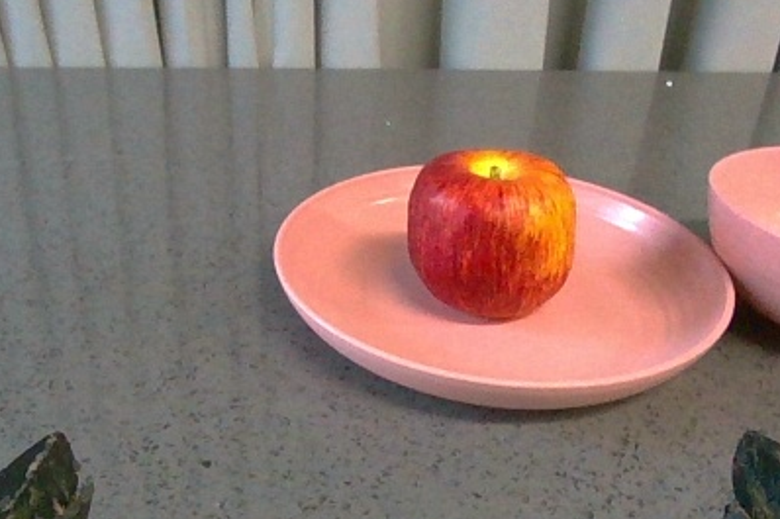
1. Distance, please: fingertips to the plate seen at (361, 290). (in centimeters)
25.1cm
2. Tell the distance of the fingers tips to the apple seen at (492, 232). (in centimeters)
20.5cm
